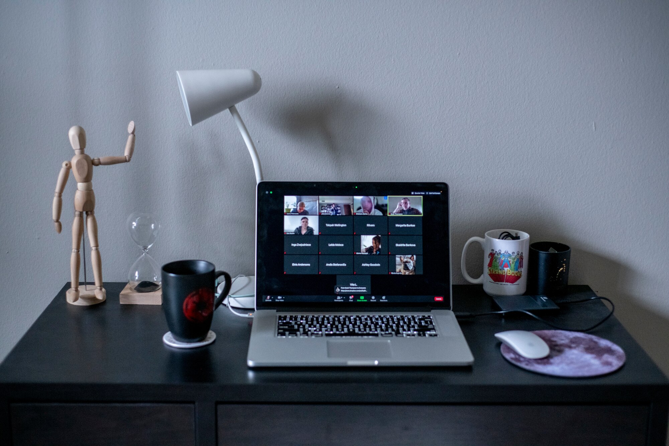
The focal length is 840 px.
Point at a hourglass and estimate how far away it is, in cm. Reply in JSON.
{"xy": [144, 263], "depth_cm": 163.9}
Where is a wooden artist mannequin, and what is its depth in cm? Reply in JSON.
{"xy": [87, 207], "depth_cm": 157.6}
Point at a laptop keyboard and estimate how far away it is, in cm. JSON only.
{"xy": [355, 326], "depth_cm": 146.8}
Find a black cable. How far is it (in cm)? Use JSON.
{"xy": [544, 320], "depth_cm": 152.5}
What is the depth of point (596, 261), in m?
1.744
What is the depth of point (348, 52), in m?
1.655
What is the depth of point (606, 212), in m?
1.717
